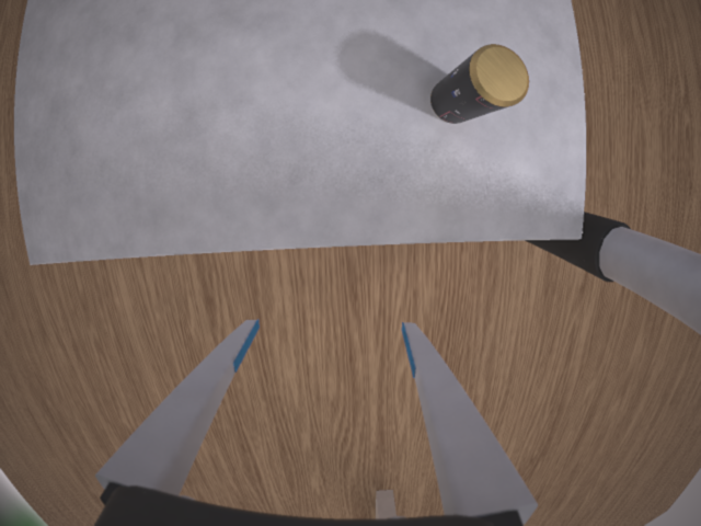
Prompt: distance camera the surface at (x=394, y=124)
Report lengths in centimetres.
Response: 34.5 cm.

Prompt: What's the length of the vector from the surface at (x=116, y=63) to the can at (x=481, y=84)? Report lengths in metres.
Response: 0.437 m.

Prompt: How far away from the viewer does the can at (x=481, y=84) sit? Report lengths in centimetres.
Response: 21.2 cm.

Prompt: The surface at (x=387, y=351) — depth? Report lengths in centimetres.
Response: 126.4 cm.

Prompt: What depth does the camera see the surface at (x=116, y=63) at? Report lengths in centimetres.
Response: 30.8 cm.

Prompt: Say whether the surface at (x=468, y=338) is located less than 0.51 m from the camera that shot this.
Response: No.

